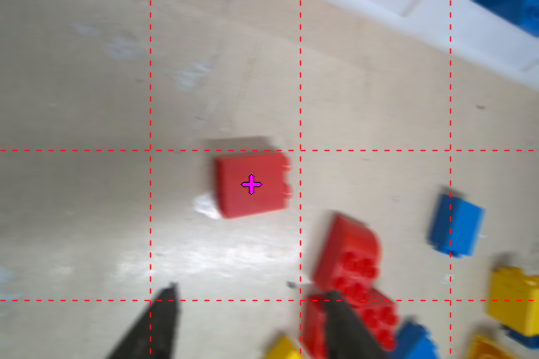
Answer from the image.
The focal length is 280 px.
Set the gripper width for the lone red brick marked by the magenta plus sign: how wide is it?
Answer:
Something like 4.0 cm.
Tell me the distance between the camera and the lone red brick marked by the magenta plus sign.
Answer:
Somewhere near 15.8 cm.
